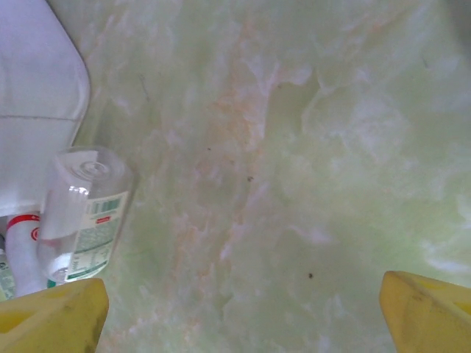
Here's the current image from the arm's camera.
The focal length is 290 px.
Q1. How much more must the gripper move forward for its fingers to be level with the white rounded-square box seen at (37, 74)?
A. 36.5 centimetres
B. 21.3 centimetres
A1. B

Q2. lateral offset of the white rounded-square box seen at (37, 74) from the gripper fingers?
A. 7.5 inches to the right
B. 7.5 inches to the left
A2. B

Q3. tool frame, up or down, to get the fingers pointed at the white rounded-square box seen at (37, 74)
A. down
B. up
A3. B

